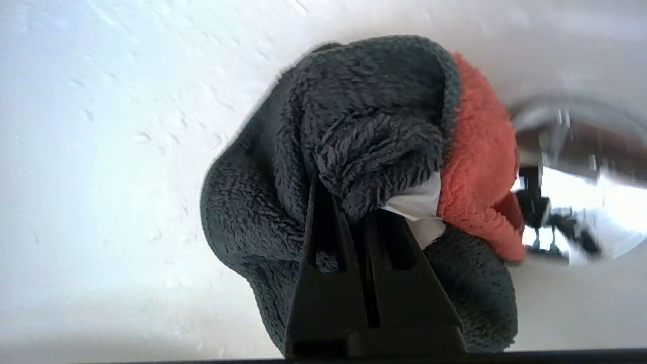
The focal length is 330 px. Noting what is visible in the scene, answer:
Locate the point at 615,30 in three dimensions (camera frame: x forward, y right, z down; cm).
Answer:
(14.1, 12.7, -6.7)

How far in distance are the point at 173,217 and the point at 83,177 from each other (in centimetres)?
6.4

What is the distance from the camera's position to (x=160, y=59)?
0.206m

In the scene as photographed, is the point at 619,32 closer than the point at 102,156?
Yes

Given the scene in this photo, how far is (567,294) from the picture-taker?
0.157 meters

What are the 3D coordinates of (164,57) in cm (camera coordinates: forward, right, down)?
(20.5, -10.2, -8.0)

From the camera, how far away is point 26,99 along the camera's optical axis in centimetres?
18.8

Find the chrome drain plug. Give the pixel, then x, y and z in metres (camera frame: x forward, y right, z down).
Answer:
[581, 177], at (0.141, 0.113, -0.003)

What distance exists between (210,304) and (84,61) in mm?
172

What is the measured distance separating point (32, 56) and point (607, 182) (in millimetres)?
301

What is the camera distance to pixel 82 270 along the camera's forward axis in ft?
0.718

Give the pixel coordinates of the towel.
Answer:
(364,152)

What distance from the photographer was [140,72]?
20.7 cm

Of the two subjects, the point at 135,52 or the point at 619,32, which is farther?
the point at 135,52

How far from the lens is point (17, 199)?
201 mm

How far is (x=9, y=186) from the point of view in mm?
197

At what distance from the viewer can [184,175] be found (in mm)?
217

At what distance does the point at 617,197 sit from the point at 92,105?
28.8 cm
